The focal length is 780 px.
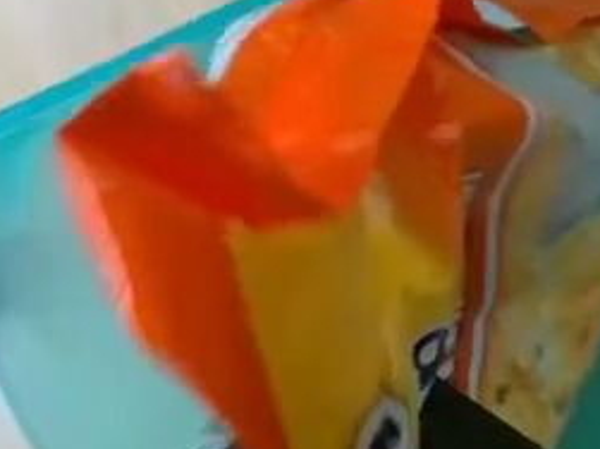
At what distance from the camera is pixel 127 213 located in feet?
0.203

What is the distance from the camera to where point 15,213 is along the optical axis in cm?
19.4

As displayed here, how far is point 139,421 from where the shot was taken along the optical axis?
0.684 feet

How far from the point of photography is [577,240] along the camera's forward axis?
10.7 centimetres

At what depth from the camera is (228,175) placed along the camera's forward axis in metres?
0.066

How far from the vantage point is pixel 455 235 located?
7.8 centimetres

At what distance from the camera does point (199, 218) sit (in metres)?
0.062

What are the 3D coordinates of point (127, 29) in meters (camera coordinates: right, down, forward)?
(-0.036, -0.041, 0.164)

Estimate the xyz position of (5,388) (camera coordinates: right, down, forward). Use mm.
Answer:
(-85, 47, 221)

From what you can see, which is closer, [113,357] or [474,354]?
[474,354]

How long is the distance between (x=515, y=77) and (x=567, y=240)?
0.085 feet

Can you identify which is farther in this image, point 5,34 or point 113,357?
point 113,357

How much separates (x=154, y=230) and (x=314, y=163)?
0.016m

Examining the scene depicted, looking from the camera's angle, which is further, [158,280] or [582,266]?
[582,266]

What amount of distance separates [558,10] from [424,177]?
38mm

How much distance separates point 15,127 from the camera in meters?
0.184

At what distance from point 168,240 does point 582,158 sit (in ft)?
0.202
